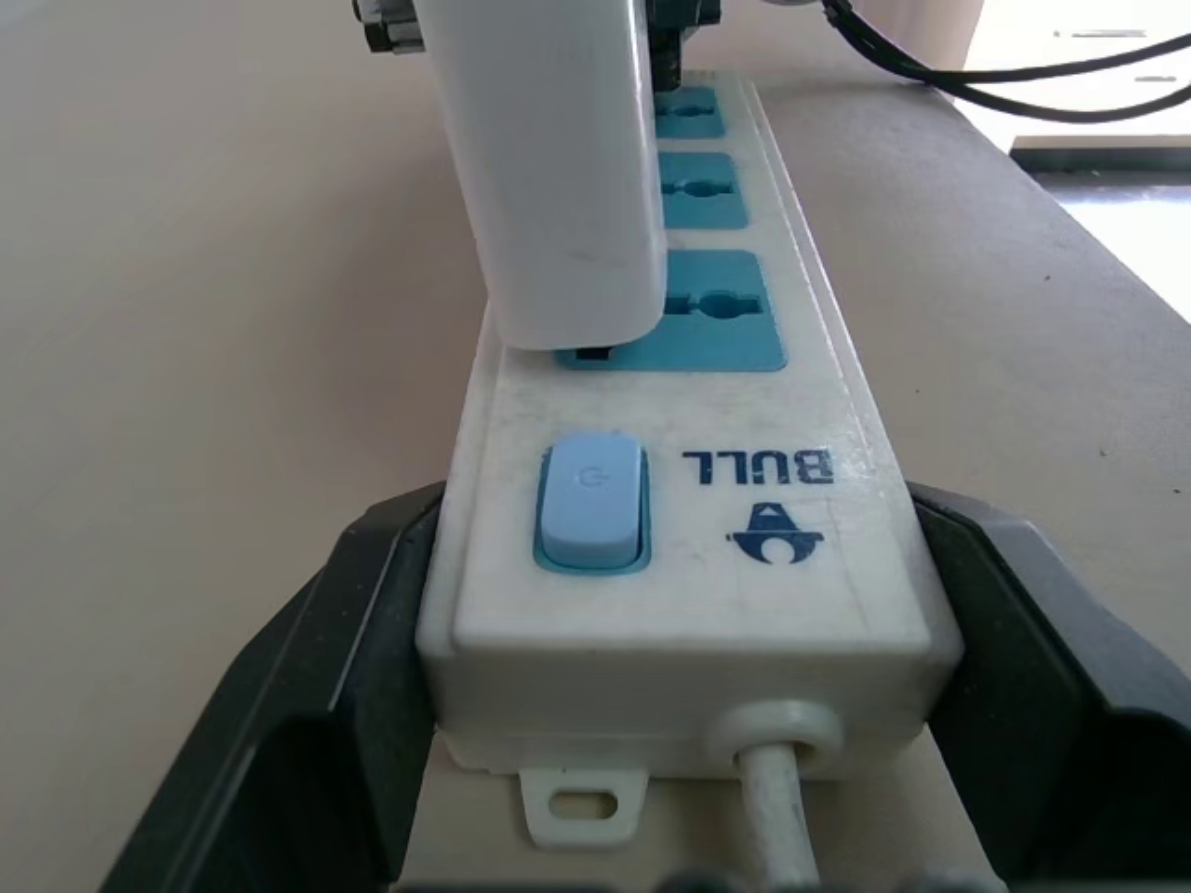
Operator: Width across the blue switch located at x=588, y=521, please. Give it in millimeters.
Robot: 11 mm
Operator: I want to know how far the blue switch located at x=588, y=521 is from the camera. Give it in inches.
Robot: 3.1 in
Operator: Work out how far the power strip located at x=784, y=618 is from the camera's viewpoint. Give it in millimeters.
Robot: 75 mm
